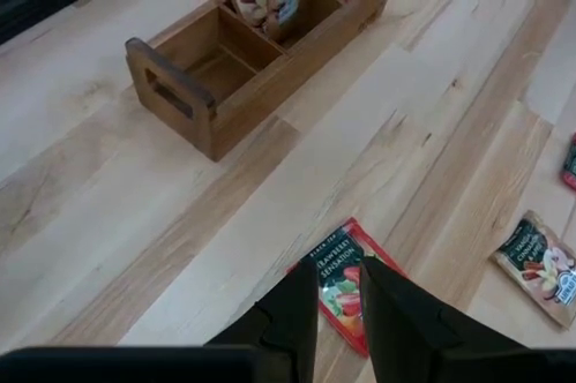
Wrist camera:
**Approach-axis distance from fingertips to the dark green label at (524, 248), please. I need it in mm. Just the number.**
171

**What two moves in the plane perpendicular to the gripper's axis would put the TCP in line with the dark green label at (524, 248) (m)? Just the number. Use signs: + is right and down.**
(0.161, 0.073)

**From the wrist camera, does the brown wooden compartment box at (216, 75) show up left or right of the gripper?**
left

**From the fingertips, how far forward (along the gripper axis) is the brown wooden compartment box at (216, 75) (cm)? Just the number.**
22.4

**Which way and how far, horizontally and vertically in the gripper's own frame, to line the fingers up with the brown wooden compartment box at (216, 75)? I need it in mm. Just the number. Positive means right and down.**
(-84, -56)

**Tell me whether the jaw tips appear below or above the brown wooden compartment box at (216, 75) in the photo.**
below

